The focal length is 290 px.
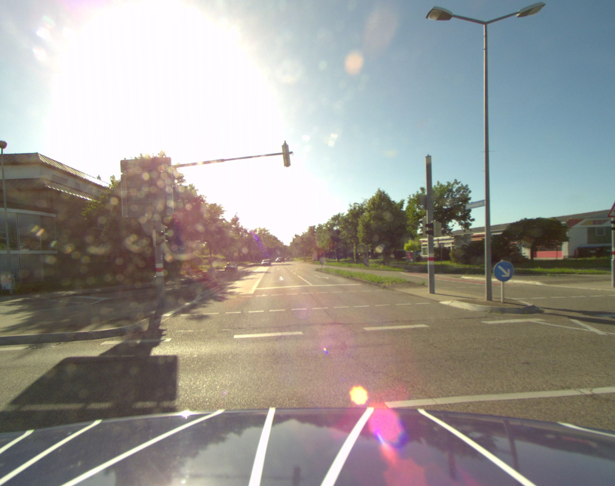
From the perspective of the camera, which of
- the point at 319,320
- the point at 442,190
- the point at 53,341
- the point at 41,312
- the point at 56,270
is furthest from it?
the point at 442,190

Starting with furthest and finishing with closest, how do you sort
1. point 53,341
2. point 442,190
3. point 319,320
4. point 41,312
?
point 442,190
point 41,312
point 319,320
point 53,341

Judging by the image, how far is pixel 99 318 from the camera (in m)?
8.75

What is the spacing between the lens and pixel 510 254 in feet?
108

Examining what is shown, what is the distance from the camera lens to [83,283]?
18.9 meters

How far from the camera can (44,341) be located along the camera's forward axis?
559 cm

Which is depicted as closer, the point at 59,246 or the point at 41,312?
the point at 41,312

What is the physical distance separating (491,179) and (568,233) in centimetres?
3599

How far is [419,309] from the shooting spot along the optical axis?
31.9ft

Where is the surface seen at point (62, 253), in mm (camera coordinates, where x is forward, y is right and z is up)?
(24454, -22965, -902)

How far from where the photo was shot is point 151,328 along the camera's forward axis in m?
7.24

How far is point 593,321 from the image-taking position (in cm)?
791

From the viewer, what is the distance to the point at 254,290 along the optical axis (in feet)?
52.9

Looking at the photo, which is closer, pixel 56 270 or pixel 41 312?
pixel 41 312

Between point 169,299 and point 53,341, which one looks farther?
point 169,299

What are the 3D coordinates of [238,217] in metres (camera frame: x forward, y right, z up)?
(52.32, -13.03, 4.61)

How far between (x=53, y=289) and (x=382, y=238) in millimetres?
31754

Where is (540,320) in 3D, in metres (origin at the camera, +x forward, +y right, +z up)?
(8.16, 5.90, -2.02)

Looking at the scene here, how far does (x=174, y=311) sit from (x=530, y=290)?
15.3 metres

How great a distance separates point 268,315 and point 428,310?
16.4ft

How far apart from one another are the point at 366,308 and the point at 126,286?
61.8 feet

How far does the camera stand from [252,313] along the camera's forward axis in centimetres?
918

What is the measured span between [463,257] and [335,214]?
1106 inches
